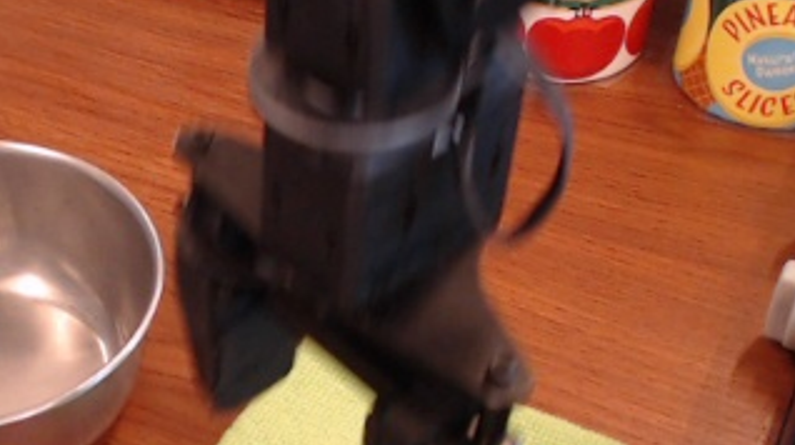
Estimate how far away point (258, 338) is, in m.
0.359
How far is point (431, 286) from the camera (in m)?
0.301
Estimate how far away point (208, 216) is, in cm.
33.7
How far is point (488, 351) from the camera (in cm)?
28.9
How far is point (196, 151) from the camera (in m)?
0.331
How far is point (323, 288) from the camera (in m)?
0.301
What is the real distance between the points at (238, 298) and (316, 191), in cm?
6.3
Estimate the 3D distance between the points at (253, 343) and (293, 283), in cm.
5.7
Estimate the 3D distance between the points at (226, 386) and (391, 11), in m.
0.132
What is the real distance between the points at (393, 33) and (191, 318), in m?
0.113
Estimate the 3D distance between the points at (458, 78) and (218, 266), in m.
0.080
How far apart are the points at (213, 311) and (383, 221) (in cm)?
6.5
